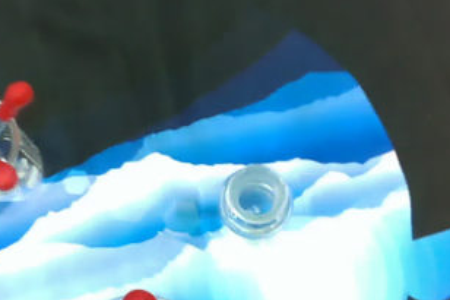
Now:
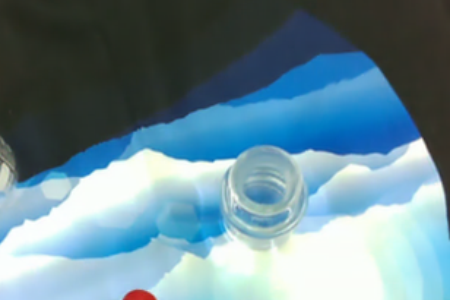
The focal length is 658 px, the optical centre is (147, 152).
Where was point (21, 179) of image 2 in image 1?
[46, 175]
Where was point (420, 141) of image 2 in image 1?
[392, 153]
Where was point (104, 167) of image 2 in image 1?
[118, 167]
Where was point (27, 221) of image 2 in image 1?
[50, 212]
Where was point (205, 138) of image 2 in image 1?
[207, 144]
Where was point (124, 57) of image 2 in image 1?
[138, 69]
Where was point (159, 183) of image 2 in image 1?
[167, 185]
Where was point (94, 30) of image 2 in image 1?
[111, 43]
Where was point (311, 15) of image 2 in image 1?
[304, 36]
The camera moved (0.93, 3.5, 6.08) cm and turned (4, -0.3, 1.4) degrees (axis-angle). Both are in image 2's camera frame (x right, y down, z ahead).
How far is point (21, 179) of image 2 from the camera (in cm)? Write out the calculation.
In image 1: (46, 175)
Lens distortion: small
Without the rotation = (46, 175) rotated by (-4, 0.3, -1.4) degrees = (50, 224)
Disparity in y = 224 - 179 = 45 px
Pixels from centre = 224 - 152 = 72 px
Depth = (focal length * move down - pixels from centre * move ahead) / disparity = (658 * 3.5 - 72 * 6.08) / 45 = (2303 - 437.76) / 45 = 1865.24 / 45 = 41.4 cm
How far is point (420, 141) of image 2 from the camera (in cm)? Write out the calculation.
In image 1: (392, 153)
Lens distortion: small
Without the rotation = (392, 153) rotated by (-4, 0.3, -1.4) degrees = (397, 193)
Disparity in y = 193 - 141 = 52 px
Pixels from centre = 193 - 152 = 41 px
Depth = (focal length * move down - pixels from centre * move ahead) / disparity = (658 * 3.5 - 41 * 6.08) / 52 = (2303 - 249.28) / 52 = 2053.72 / 52 = 39.5 cm
